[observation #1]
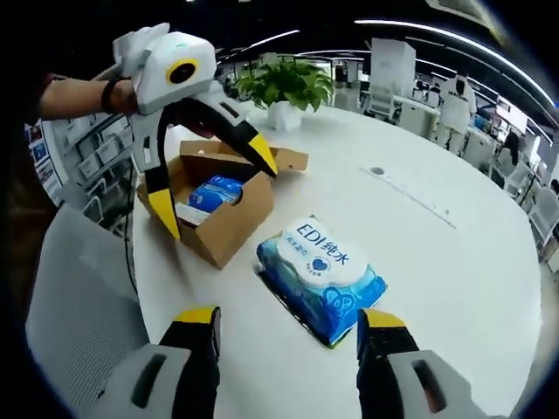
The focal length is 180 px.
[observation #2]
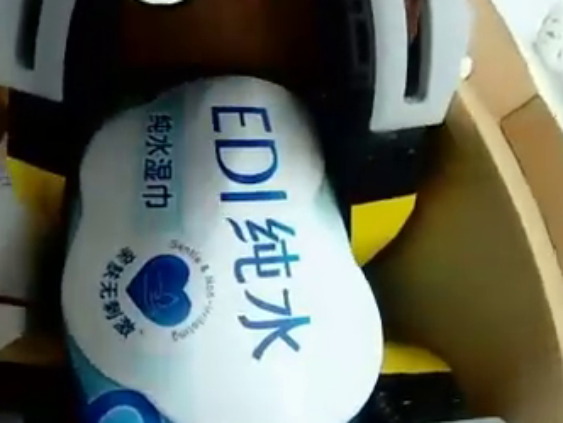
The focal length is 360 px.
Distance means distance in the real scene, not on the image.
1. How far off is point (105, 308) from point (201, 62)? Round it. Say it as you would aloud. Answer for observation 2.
Four inches
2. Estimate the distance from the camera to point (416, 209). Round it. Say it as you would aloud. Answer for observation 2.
Four inches
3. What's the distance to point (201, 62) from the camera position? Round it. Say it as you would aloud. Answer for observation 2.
Five inches
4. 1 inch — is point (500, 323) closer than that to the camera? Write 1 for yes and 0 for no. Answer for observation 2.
0
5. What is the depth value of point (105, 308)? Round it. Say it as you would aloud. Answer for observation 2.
Three inches
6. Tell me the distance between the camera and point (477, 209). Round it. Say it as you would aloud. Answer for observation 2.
Three inches
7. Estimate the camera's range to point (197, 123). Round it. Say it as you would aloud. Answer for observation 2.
Four inches
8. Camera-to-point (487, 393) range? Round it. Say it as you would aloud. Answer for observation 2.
Three inches
